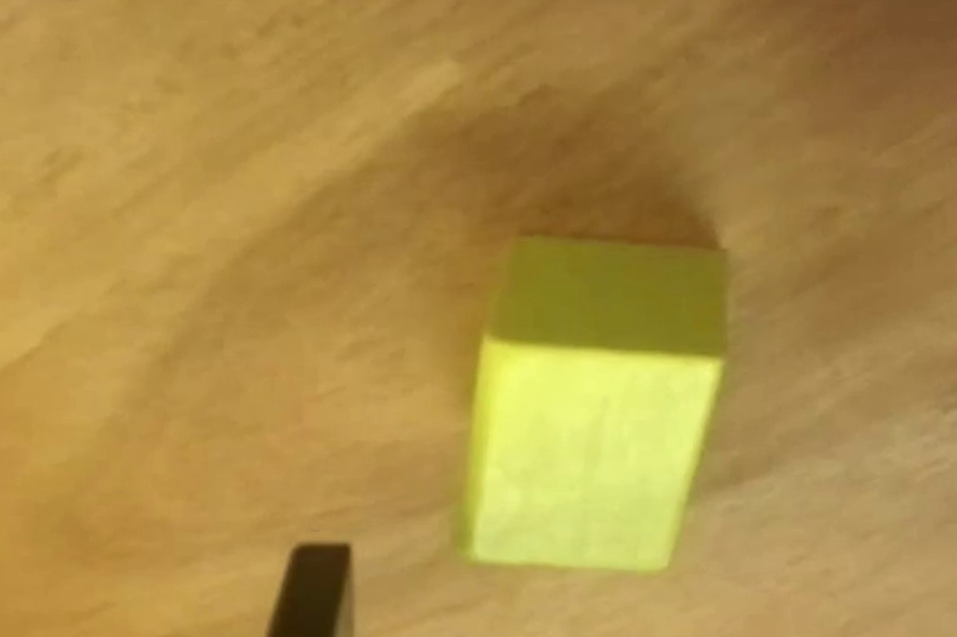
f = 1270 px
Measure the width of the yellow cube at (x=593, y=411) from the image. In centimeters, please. About 2.9 centimeters
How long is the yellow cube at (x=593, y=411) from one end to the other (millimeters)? About 43 millimeters
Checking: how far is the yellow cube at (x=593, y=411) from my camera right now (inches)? About 6.0 inches
